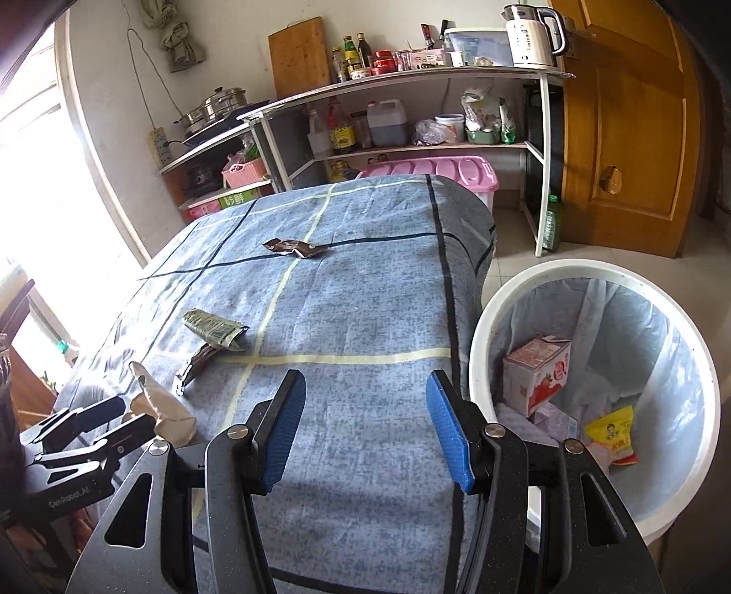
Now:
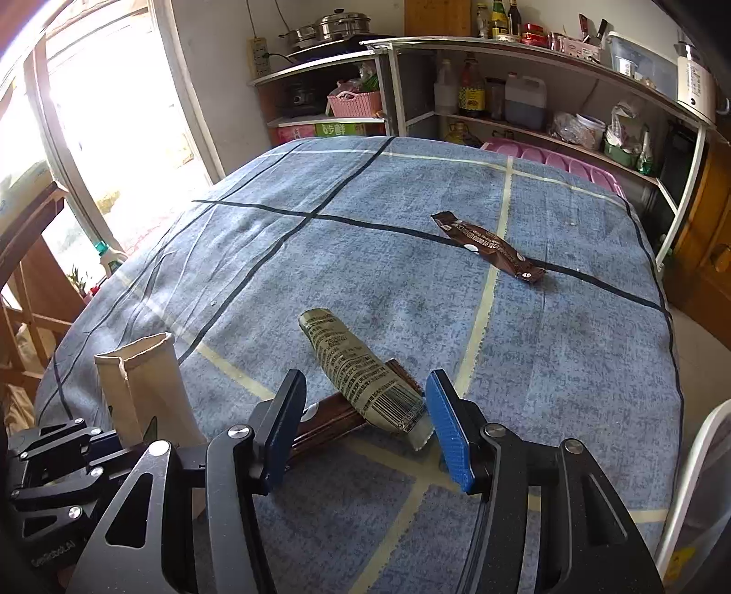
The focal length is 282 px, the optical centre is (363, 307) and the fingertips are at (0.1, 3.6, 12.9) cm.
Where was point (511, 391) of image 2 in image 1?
[292, 310]
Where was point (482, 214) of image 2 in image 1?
[299, 232]
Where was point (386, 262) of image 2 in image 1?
[239, 277]
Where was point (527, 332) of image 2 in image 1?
[307, 282]
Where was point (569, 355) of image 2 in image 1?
[333, 284]
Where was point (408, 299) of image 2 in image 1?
[248, 290]
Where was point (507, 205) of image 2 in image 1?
[318, 220]
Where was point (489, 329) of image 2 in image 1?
[284, 288]
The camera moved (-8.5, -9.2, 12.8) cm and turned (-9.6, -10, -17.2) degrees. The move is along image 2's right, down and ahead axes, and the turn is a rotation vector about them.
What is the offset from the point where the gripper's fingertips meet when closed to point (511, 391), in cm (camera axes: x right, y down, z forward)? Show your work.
In image 1: (292, 310)
Lens distortion: too large to triangulate
Depth by eye ≈ 12.1 cm
Right of the camera ≈ 7.3 cm
Down from the camera ≈ 4.2 cm
From the fingertips = (right, down, depth) − fingertips = (7.3, 4.2, 12.1) − (0.1, 3.6, 12.9) = (7.2, 0.6, -0.8) cm
If I closed now, would that point be between the fingertips? no
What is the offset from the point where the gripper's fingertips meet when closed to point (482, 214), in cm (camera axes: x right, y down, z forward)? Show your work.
In image 1: (299, 232)
Lens distortion: too large to triangulate
Depth by eye ≈ 21.7 cm
Right of the camera ≈ 10.2 cm
Down from the camera ≈ -7.9 cm
From the fingertips = (right, down, depth) − fingertips = (10.2, -7.9, 21.7) − (0.1, 3.6, 12.9) = (10.1, -11.5, 8.8) cm
If I closed now, would that point be between the fingertips? no
